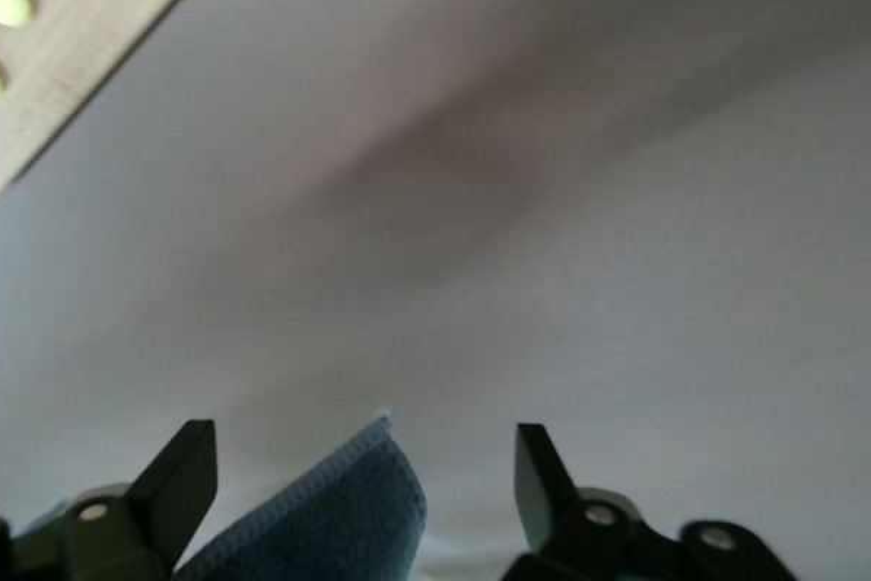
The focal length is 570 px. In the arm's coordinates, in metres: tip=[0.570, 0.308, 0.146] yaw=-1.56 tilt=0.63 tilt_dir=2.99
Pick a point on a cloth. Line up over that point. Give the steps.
Cloth: at (347, 521)
Where the gripper would land: (416, 152)
Gap right in the picture ≈ -0.003 m
Gap up in the picture ≈ -0.008 m
Picture right, in the arm's axes = (cos(yaw), sin(yaw)) = (cos(-1.56), sin(-1.56)) = (0.011, -1.000)
Picture up, in the arm's axes = (-sin(yaw), cos(yaw)) = (1.000, 0.011)
Move = gap right × picture right + gap up × picture up = -0.003 × (0.011, -1.000) + (-0.008) × (1.000, 0.011) = (-0.008, 0.003) m
Target = tip + move = (0.570, 0.308) + (-0.008, 0.003) = (0.562, 0.311) m
Distance to move = √((-0.008)² + 0.003²) = 0.009 m
Lined up to begin with (within 0.02 m)? 0.009 < 0.02, so yes
